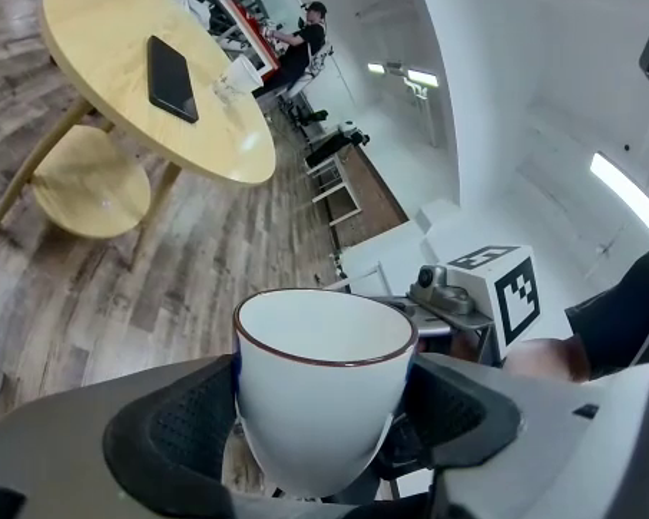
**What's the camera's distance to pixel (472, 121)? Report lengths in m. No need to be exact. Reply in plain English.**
The camera sees pixel (472, 121) at a depth of 1.95 m.

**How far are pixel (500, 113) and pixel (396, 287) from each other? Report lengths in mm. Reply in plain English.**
Pixel (500, 113) and pixel (396, 287) sit about 2679 mm from each other.

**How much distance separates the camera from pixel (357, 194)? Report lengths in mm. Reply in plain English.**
Seen from the camera, pixel (357, 194) lies at a depth of 4327 mm.

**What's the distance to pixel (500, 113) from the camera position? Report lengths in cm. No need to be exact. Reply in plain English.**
The camera sees pixel (500, 113) at a depth of 187 cm.

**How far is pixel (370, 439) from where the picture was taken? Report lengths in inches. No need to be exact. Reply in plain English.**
Pixel (370, 439) has a depth from the camera of 3 in.

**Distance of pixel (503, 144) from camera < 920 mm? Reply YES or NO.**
NO.

